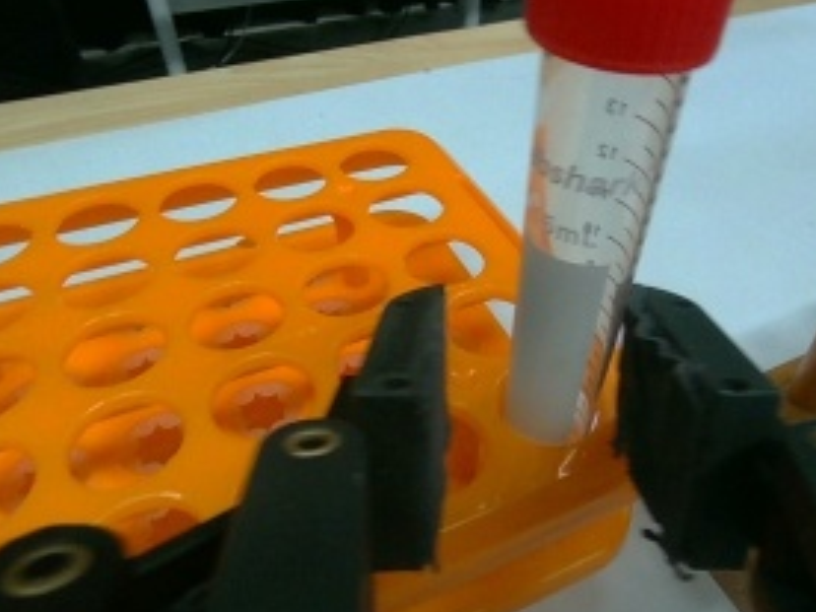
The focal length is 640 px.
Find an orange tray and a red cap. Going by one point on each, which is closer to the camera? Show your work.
Orange tray: at (99, 326), depth ≈ 12.4 cm
Red cap: at (622, 16), depth ≈ 6.2 cm
Comparison: 6.2 < 12.4
Closer: red cap
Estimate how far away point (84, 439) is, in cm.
10.6
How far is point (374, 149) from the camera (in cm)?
17.5
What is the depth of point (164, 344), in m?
0.122
